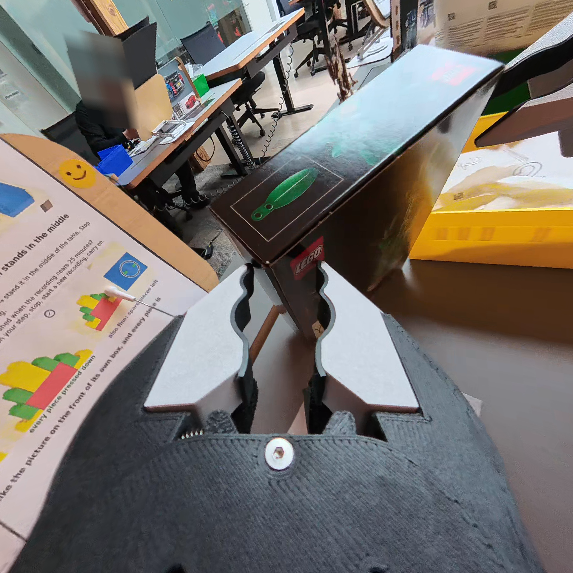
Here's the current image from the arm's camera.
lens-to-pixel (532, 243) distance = 11.1 in
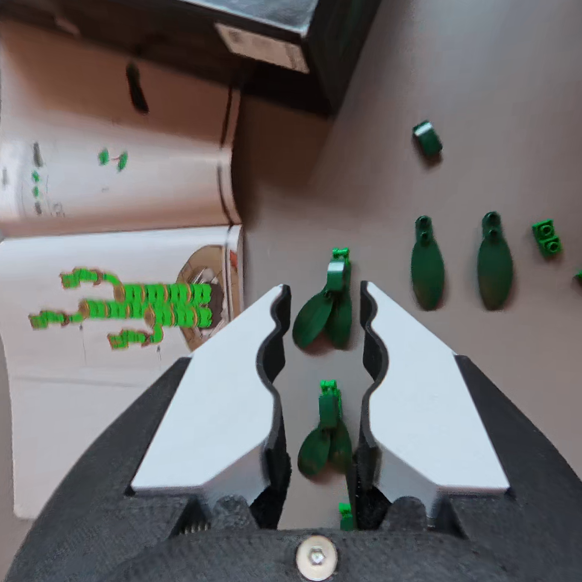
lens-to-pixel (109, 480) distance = 2.6 in
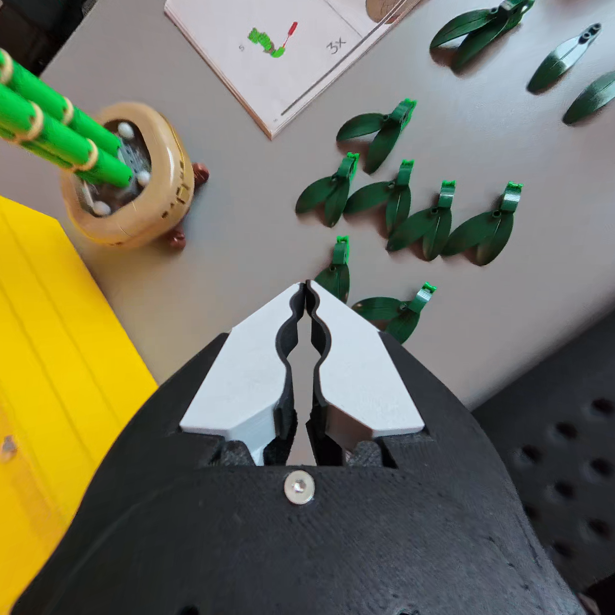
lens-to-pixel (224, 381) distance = 3.0 in
